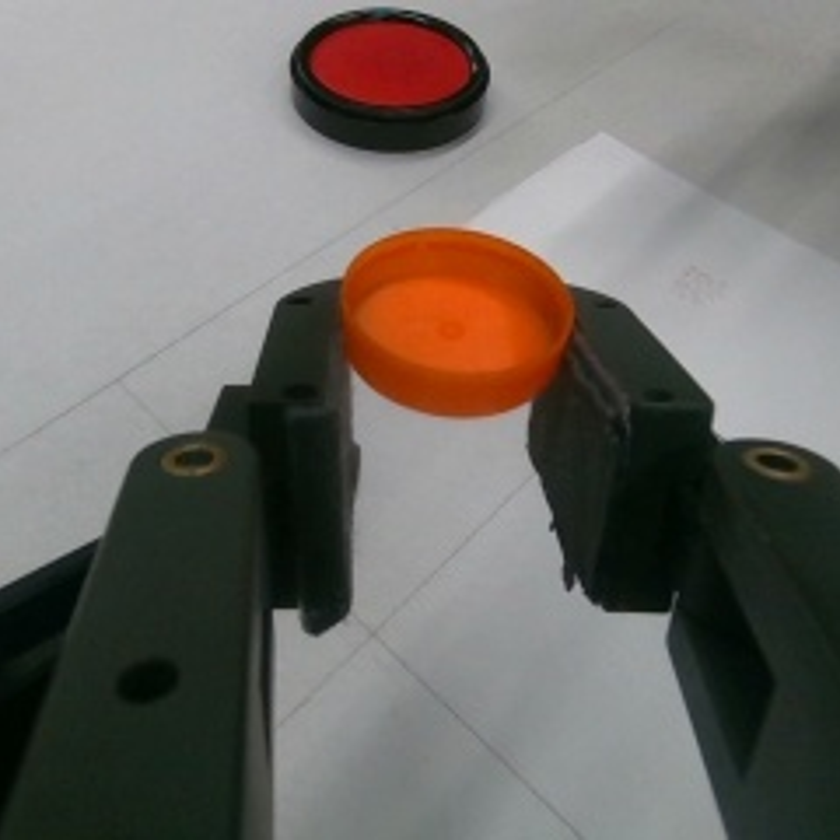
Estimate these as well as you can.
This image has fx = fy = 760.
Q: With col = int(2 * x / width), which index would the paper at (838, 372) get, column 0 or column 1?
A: Column 1
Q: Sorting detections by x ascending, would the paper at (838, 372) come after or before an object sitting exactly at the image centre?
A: After
